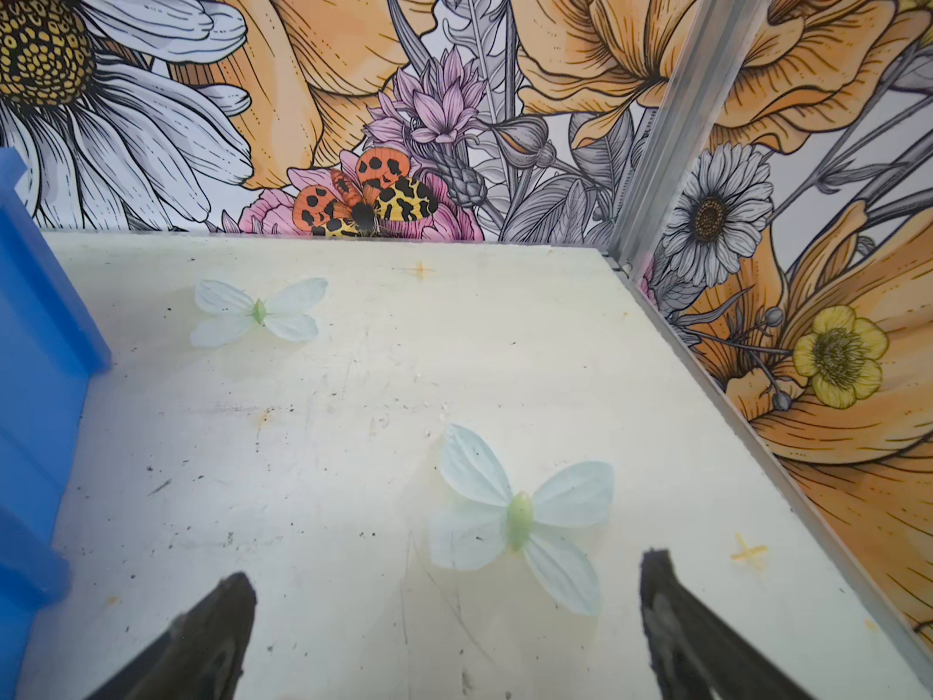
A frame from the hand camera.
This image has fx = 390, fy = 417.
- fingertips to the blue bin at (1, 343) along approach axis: 9.6 cm
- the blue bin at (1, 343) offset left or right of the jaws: left by 19.2 cm
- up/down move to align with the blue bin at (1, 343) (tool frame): up by 2.1 cm
